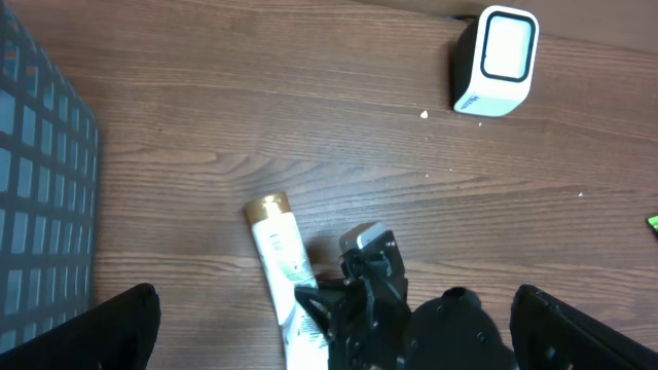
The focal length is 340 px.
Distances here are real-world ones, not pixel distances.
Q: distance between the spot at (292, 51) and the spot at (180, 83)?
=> 0.153 metres.
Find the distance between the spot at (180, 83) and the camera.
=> 0.418 metres.
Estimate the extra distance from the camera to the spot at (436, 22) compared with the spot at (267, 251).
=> 0.156 metres.
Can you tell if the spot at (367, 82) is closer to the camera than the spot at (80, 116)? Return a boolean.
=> False
